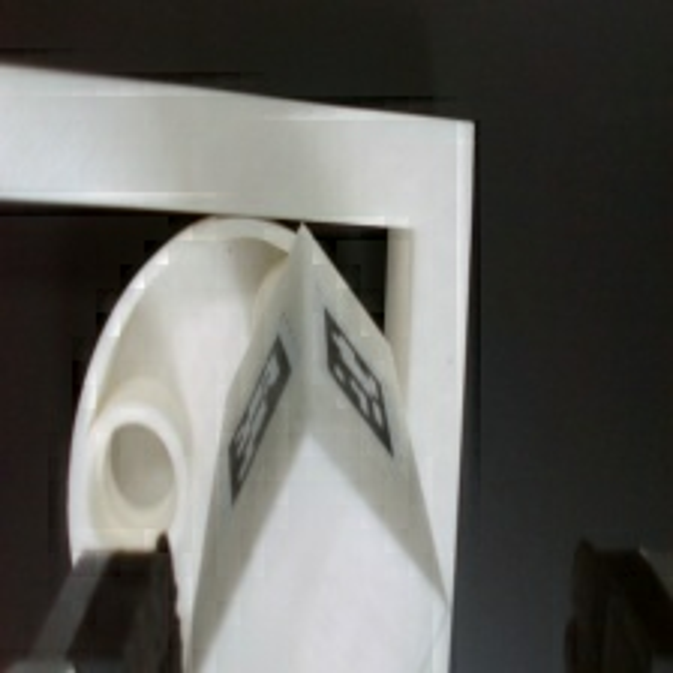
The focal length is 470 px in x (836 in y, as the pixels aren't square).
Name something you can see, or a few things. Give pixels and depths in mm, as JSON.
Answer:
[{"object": "white bar", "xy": [241, 151], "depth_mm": 137}, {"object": "leg", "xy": [316, 452], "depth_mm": 78}, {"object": "round seat", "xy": [166, 362], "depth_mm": 161}]

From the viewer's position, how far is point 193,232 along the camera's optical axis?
0.455 feet

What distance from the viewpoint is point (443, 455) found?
15.9cm

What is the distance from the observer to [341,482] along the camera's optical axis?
0.079m

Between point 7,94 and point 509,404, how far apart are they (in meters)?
0.179

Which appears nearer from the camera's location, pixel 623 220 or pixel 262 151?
pixel 262 151

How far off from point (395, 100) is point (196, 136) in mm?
74

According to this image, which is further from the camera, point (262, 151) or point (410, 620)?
point (262, 151)

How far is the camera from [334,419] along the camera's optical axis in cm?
8.2

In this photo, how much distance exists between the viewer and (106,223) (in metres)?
0.159

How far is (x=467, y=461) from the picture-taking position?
0.193 meters

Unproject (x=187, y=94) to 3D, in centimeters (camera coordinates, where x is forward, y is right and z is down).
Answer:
(13.2, -4.3, -3.7)

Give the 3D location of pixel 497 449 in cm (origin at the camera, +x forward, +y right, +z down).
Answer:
(19.6, 6.4, 2.7)

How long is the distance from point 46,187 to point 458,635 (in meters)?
0.174

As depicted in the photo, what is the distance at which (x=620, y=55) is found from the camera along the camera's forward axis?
0.626ft

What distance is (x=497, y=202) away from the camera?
0.186m

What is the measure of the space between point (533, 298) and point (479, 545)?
0.201 feet

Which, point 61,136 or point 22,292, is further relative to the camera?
point 22,292
